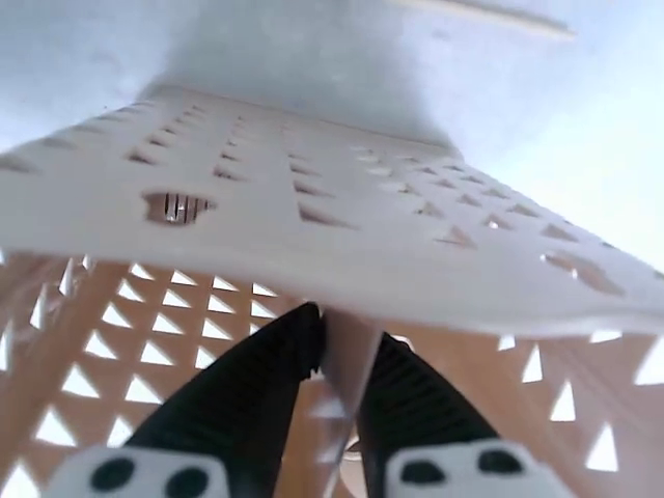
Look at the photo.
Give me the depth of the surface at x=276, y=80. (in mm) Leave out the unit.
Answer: 196
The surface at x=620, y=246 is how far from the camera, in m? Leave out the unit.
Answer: 0.267
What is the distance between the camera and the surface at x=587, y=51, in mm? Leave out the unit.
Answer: 222
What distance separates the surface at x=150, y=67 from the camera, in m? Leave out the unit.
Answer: 0.185
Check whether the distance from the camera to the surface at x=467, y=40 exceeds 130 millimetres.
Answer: yes
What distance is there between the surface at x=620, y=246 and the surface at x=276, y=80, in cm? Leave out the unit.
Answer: 21.1
